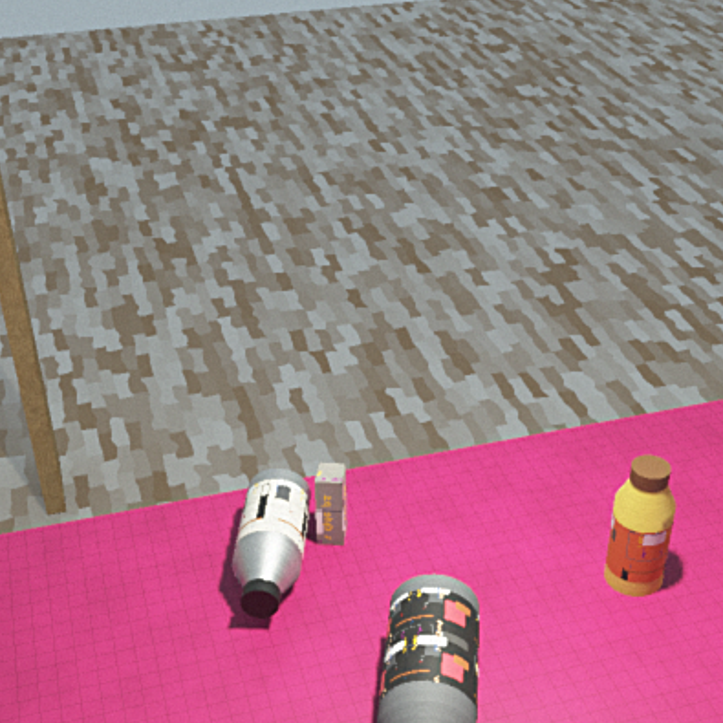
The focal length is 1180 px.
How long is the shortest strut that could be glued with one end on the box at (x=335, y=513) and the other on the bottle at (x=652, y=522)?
21.8 centimetres.
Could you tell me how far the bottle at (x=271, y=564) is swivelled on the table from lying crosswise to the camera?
87°.
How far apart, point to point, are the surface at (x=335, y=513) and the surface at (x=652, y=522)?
25.7 centimetres.
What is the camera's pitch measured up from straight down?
57°.
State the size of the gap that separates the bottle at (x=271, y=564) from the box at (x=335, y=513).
0.7 centimetres.
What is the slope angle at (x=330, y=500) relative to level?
90°.
